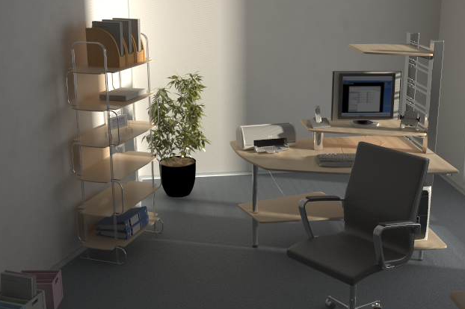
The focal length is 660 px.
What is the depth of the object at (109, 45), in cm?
454.0
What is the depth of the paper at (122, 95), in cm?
478.3
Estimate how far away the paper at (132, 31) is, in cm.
478.2
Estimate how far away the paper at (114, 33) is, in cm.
455.4
